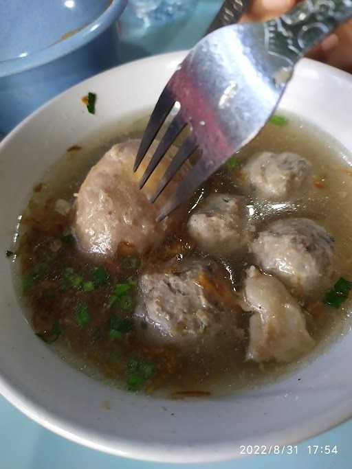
Question: For this photo, is the surface at (87, 98) or the surface at (315, 294) closer to the camera?
Answer: The surface at (315, 294)

Question: Between the surface at (127, 200) and the surface at (247, 36), what's closest to the camera?
Answer: The surface at (247, 36)

Question: I want to know how far the surface at (87, 98) is from the fork tine at (155, 124).
Answer: Around 6.3 centimeters

